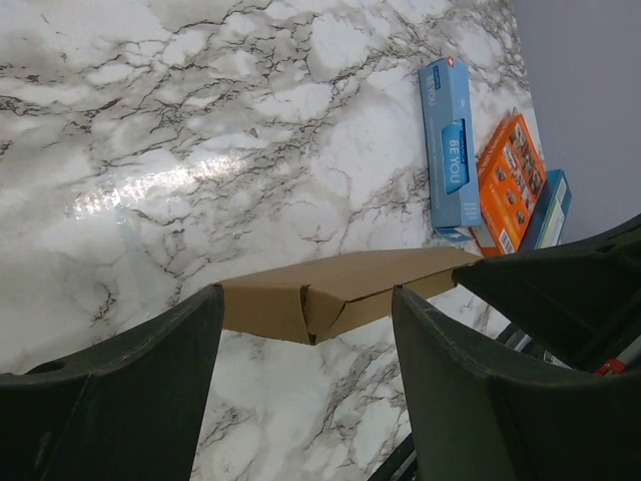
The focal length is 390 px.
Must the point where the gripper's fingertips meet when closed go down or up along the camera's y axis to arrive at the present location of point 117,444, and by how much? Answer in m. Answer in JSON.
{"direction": "down", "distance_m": 0.019}

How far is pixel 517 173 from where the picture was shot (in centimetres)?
45.9

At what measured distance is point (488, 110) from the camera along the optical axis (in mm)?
477

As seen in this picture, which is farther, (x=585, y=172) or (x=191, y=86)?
(x=585, y=172)

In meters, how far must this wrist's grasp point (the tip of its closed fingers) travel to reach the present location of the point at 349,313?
0.02

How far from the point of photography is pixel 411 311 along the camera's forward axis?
0.12 m

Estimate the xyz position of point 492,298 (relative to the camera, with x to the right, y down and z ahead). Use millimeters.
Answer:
(103, 32, 238)

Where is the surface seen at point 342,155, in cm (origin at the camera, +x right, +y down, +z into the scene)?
(1.5, -7.0, 30.9)

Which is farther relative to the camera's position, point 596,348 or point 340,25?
point 340,25

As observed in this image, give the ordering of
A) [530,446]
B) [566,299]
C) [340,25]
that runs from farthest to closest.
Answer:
[340,25] > [566,299] > [530,446]

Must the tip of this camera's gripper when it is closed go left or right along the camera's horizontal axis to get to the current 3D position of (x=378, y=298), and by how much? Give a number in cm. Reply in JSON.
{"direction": "right", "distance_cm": 3.1}

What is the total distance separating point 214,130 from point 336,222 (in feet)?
0.36

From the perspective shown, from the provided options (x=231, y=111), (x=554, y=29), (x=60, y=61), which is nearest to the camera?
(x=60, y=61)

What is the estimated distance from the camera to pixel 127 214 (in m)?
0.20

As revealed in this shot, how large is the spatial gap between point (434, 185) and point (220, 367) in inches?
10.11

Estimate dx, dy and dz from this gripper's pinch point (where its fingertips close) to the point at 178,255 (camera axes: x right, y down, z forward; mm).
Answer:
(-75, -13, 71)

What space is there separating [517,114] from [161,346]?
0.52 metres

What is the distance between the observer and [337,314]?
15.5 centimetres

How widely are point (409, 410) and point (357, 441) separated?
0.668 feet

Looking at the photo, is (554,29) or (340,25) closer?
(340,25)

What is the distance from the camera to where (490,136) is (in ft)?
1.56

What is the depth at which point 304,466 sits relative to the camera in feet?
0.88

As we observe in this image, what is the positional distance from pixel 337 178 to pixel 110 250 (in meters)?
0.17

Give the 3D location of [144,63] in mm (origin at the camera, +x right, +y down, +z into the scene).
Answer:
(-99, -100, 215)

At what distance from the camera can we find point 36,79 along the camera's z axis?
182 millimetres

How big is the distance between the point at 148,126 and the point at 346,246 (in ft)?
0.53

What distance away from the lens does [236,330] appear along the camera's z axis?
0.647 ft
